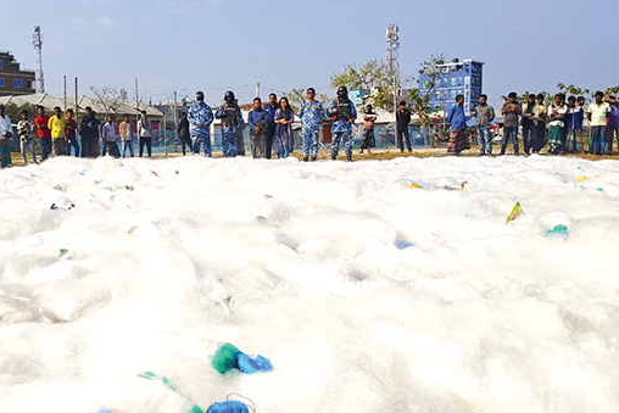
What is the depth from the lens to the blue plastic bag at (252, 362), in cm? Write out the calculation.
Opposite edges: (231, 361), (273, 367)
Real size parallel to the image plane ≈ 12.9 cm
Apparent size = √((273 - 231)² + (367 - 361)²) = 42 px
Focal length ≈ 550 px
Distance = focal length × real size / apparent size = 550 × 12.9 / 42 = 168.9 cm
